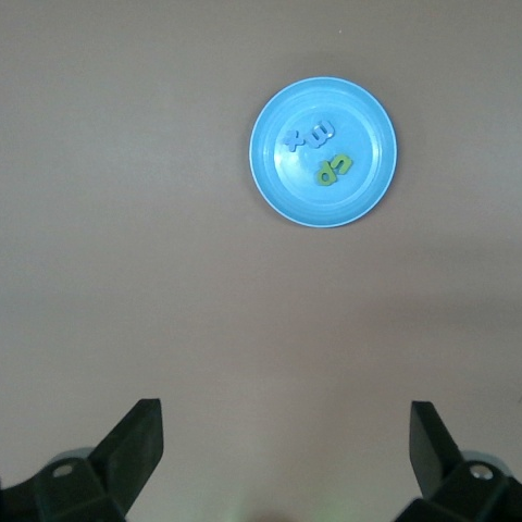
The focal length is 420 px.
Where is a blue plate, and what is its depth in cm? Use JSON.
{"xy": [363, 121], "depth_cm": 57.5}
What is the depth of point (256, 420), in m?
0.668
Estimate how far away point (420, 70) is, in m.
0.572
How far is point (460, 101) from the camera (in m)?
0.577
